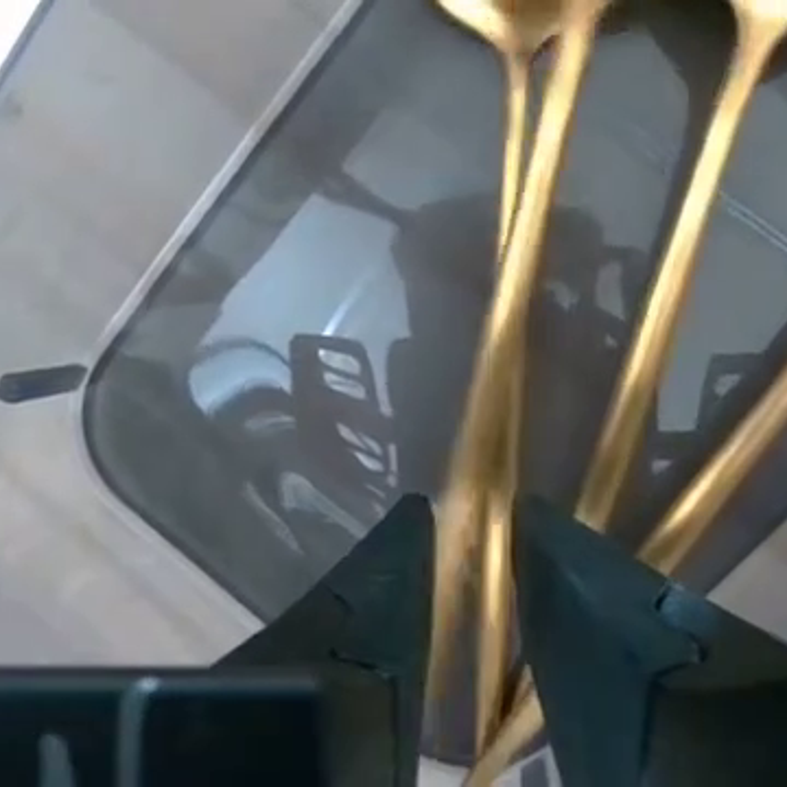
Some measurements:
how far left right up down to get on the gold utensil seen at (490, 416)
Report lengths in mm.
=> 3 mm right, 8 mm up
Ignoring left-right and up-down, how far ahead of the fingers along the gripper's pointing direction is the gold utensil seen at (490, 416)?
1) 11 mm
2) 87 mm
3) 22 mm
4) 44 mm
=> 3) 22 mm
